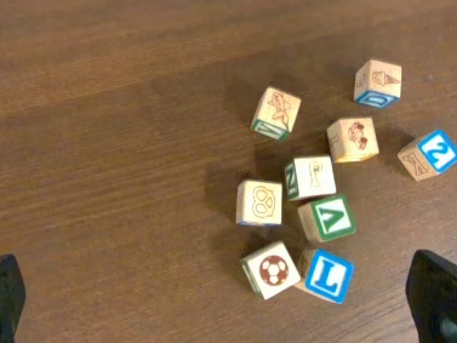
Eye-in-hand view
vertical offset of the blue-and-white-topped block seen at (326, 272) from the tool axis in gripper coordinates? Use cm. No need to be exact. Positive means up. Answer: -14
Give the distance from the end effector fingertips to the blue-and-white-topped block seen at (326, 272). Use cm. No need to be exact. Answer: 22
